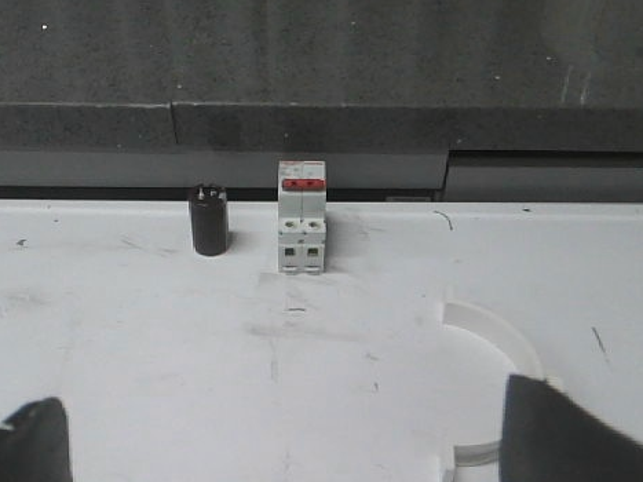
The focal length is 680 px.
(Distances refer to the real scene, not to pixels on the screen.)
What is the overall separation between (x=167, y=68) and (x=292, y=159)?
0.437ft

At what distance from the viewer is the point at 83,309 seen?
19.19 inches

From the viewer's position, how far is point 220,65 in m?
0.585

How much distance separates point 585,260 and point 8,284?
446 millimetres

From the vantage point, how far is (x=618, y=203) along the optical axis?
0.617 metres

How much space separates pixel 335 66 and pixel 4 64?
0.285 meters

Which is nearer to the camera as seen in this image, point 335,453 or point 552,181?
point 335,453

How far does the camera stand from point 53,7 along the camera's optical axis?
0.677m

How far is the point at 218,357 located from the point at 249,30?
33.3 centimetres

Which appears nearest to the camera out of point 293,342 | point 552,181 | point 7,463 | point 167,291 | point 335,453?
point 7,463

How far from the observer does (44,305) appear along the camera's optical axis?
489mm

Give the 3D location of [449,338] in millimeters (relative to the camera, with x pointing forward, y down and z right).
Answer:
(479, 68, 89)

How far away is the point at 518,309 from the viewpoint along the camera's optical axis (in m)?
0.503

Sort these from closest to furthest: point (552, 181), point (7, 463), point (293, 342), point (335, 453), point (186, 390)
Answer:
1. point (7, 463)
2. point (335, 453)
3. point (186, 390)
4. point (293, 342)
5. point (552, 181)

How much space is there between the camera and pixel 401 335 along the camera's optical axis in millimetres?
478

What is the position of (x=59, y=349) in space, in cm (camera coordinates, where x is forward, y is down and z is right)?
(45.7, 7.5, -18.0)

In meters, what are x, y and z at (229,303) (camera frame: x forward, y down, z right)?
(0.496, 0.046, -0.068)

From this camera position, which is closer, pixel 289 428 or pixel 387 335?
pixel 289 428

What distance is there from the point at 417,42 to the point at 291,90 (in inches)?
5.78

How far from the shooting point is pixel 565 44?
0.626 metres

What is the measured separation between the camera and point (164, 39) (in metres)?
0.625

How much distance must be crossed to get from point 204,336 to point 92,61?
0.277 metres
